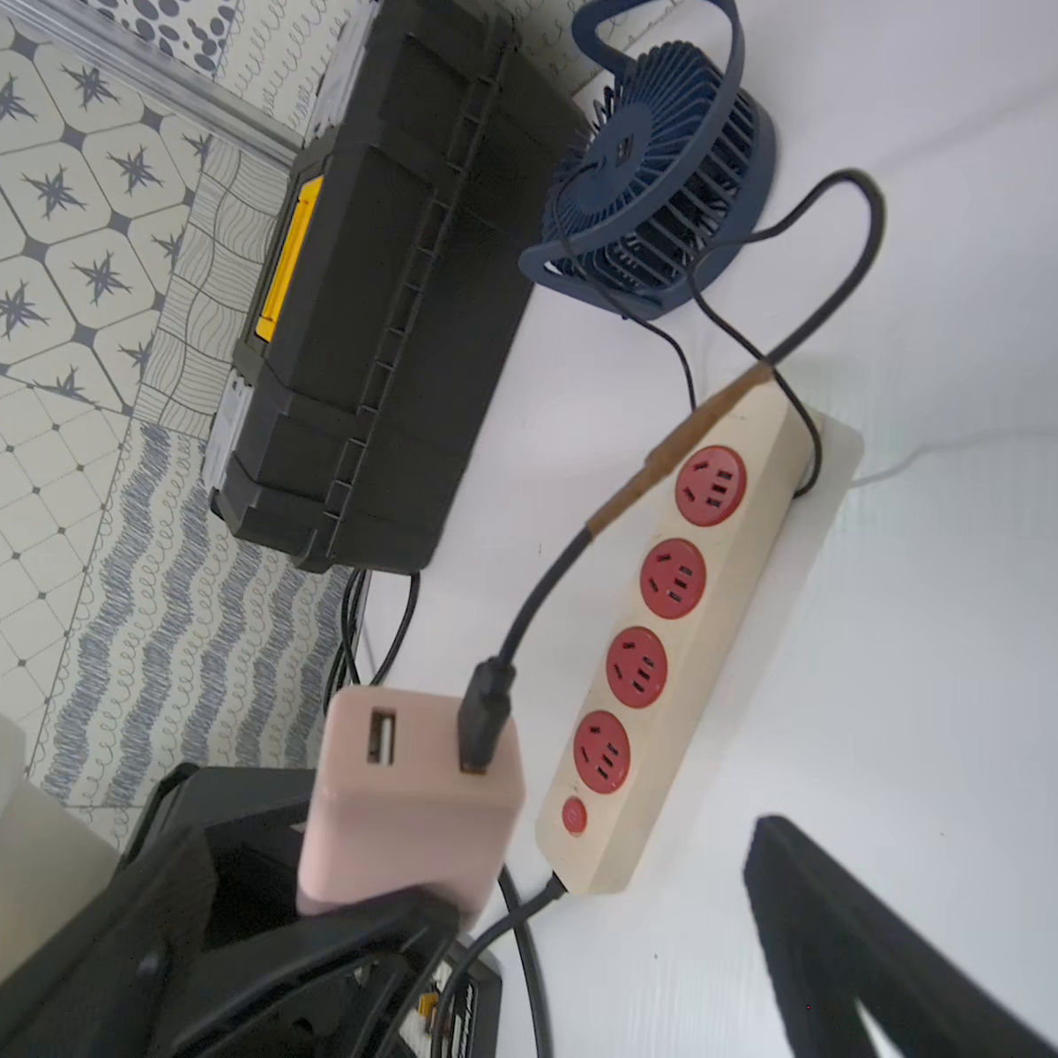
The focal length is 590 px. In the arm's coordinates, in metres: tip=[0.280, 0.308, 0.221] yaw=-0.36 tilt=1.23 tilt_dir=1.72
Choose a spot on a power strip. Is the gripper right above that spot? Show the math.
Power strip: pixel (737, 479)
Where the gripper would land: (971, 871)
Offset right in the image ≈ -0.028 m
Offset up in the image ≈ 0.146 m
Image right, in the arm's axes = (cos(yaw), sin(yaw)) = (cos(-0.36), sin(-0.36)) = (0.936, -0.352)
Image up, in the arm's axes = (-sin(yaw), cos(yaw)) = (0.352, 0.936)
Move = offset right × image right + offset up × image up = -0.028 × (0.936, -0.352) + 0.146 × (0.352, 0.936) = (0.025, 0.147) m
Target = tip + move = (0.280, 0.308) + (0.025, 0.147) = (0.305, 0.455) m
Distance to move = √(0.025² + 0.147²) = 0.149 m
Lined up (within 0.02 m)? 0.149 ≥ 0.02, so no
